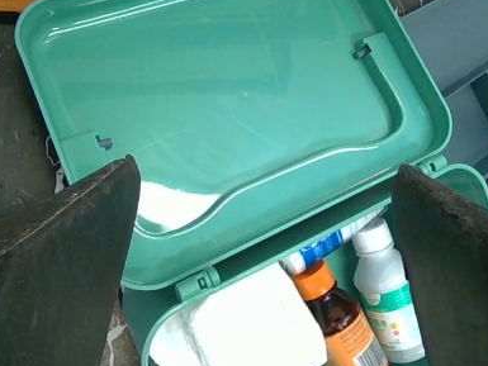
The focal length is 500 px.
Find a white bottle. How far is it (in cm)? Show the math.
Pixel: (380, 281)
Endpoints: (365, 226), (404, 362)
Size in pixels = √((404 - 365)² + (362 - 226)²) = 141 px
Physical size ≈ 10.0 cm
Depth = focal length · physical size / size in pixels = 500 · 10.0 / 141 = 35.5 cm
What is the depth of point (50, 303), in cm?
9.1
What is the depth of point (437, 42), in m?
0.45
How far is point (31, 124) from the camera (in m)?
0.32
